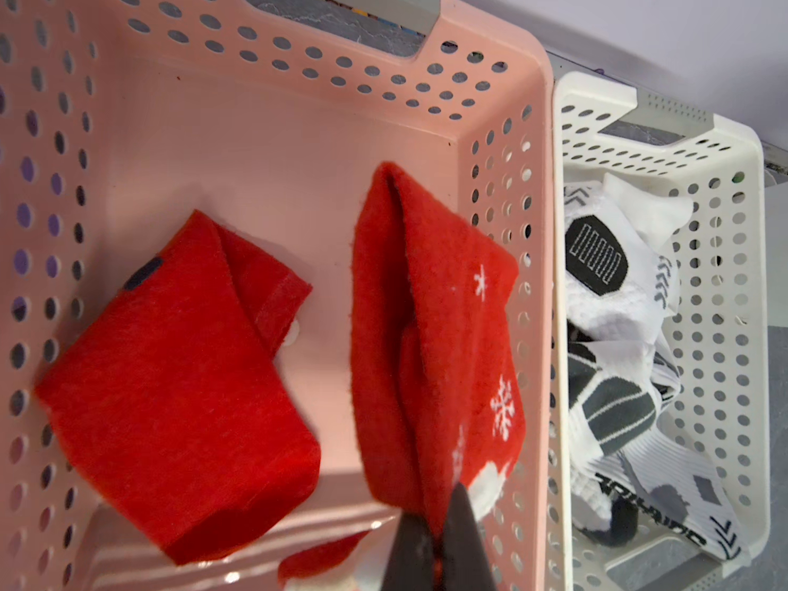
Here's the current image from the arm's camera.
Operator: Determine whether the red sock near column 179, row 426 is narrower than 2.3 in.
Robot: No
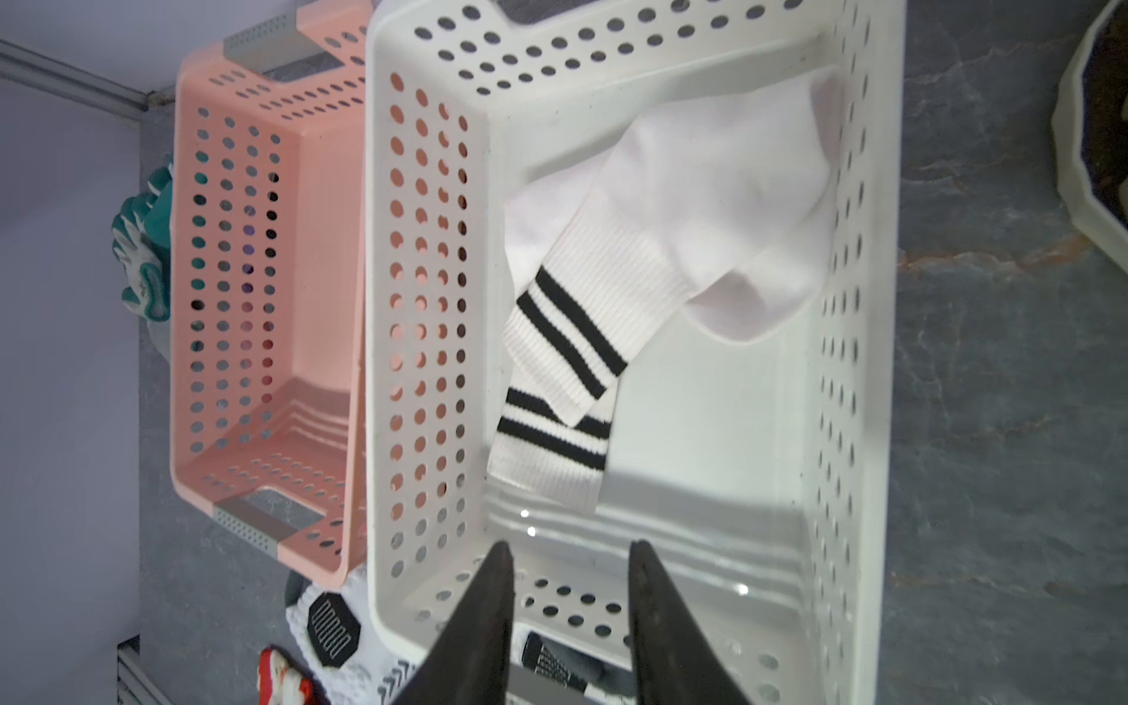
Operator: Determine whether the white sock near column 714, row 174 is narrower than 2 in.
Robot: No
